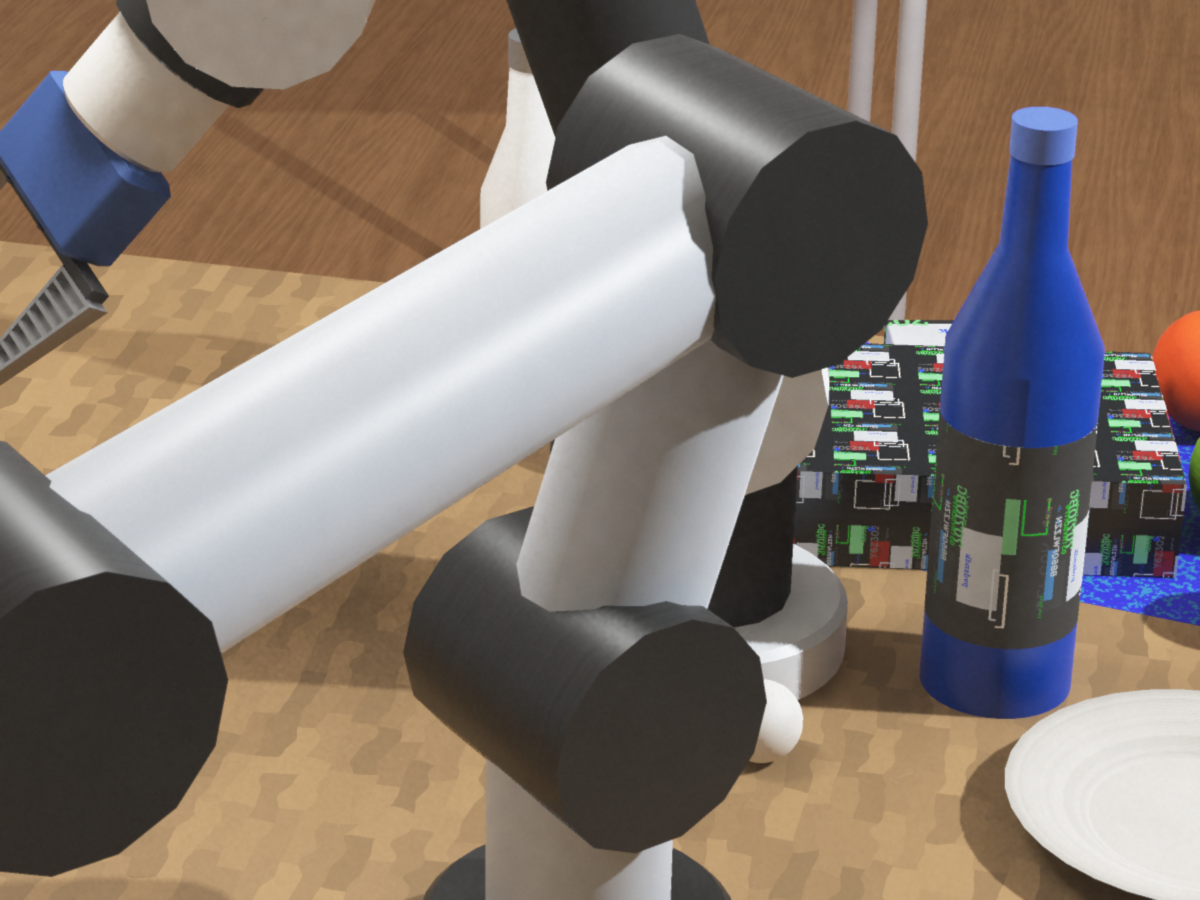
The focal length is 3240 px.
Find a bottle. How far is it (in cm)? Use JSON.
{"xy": [1015, 452], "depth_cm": 152.9}
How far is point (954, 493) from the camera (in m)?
1.557
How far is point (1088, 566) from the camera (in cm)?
172.3
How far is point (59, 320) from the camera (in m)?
1.563
